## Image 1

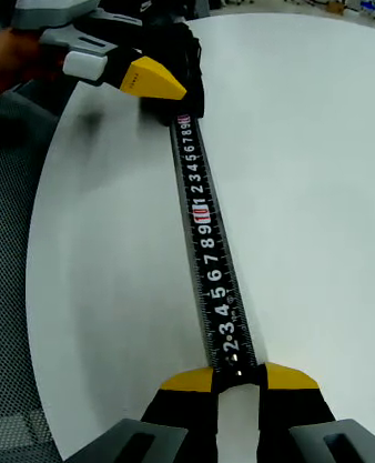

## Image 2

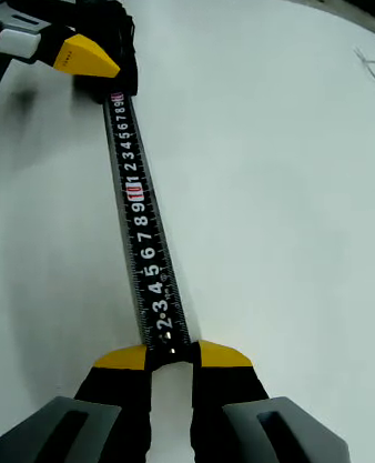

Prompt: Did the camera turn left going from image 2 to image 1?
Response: Yes

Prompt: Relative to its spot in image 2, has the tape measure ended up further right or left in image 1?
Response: Right

